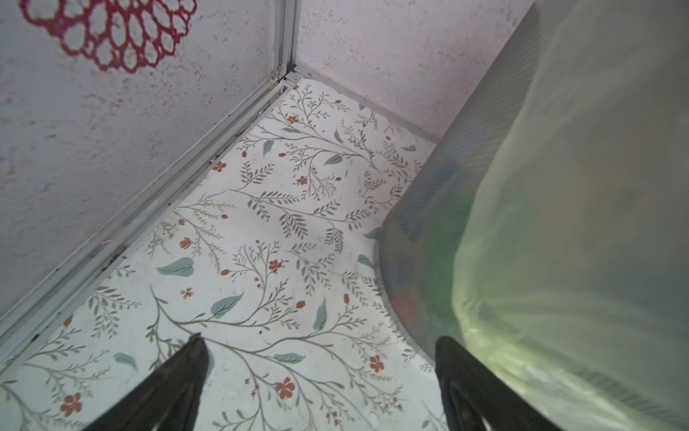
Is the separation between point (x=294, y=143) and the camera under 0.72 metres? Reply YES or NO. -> YES
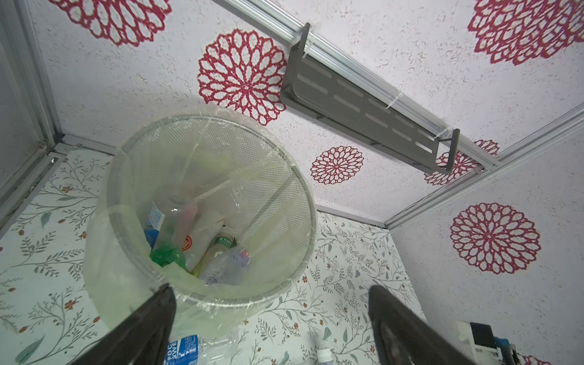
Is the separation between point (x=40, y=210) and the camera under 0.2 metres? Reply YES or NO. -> NO
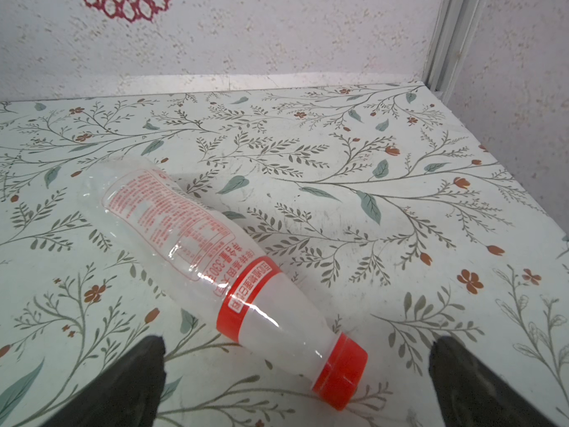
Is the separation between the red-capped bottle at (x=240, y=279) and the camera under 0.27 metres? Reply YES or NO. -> YES
